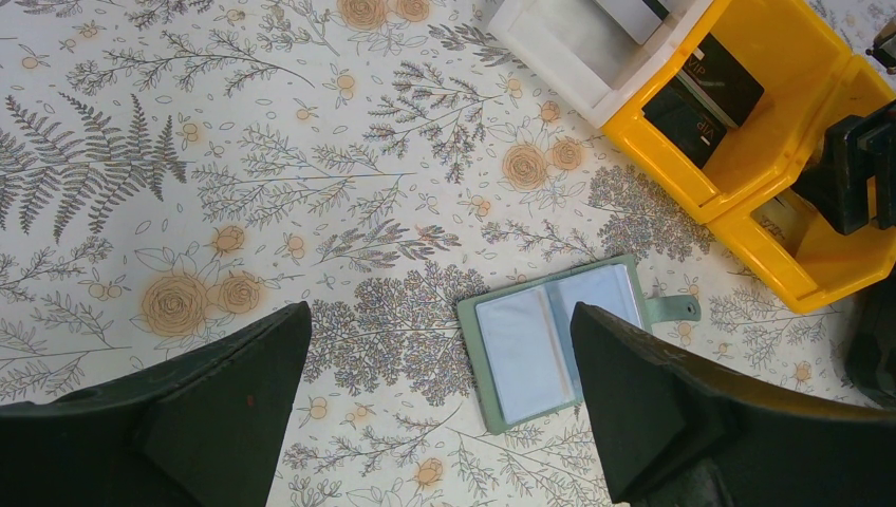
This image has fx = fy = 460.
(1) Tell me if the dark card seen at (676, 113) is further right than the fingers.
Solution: yes
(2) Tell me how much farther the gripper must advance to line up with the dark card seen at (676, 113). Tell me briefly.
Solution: It's 28.2 centimetres.
